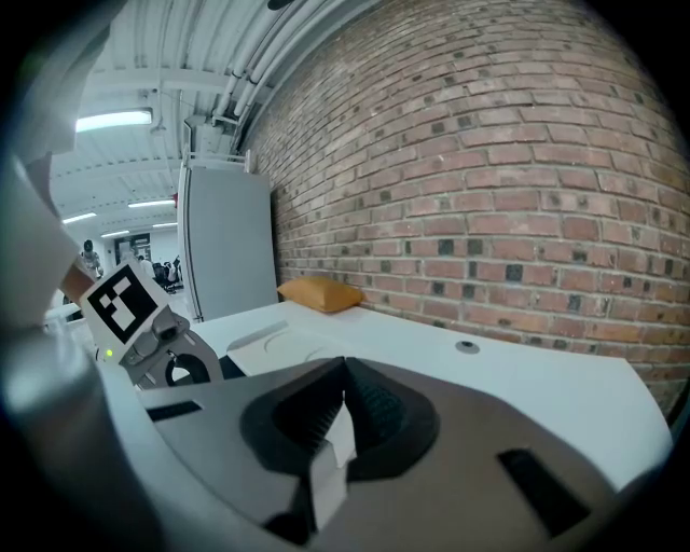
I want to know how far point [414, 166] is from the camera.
16.4 inches from the camera.

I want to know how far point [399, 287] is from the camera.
20.6 inches from the camera.

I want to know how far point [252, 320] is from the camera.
21.4 inches from the camera.

